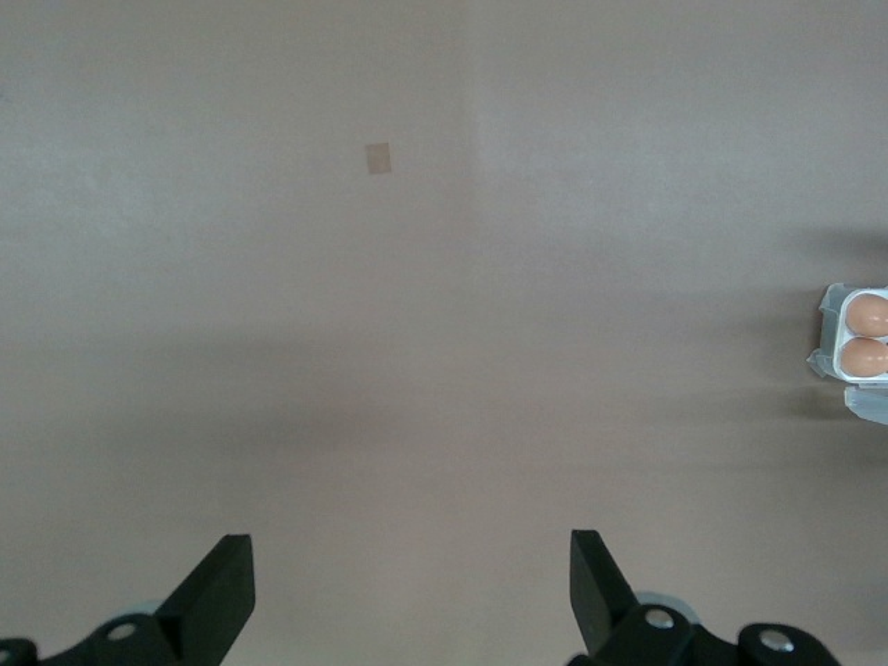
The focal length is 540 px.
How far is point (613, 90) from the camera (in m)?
0.538
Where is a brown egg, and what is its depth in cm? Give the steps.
Pixel: (867, 311)
Opposite edges: (867, 294), (867, 335)
Span in the image = 335 - 294 = 41 px
Physical span ≈ 4.1 cm
Depth = focal length × physical span / span in the image = 540 × 4.1 / 41 = 54.0 cm
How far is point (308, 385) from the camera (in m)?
0.583
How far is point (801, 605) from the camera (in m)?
0.640
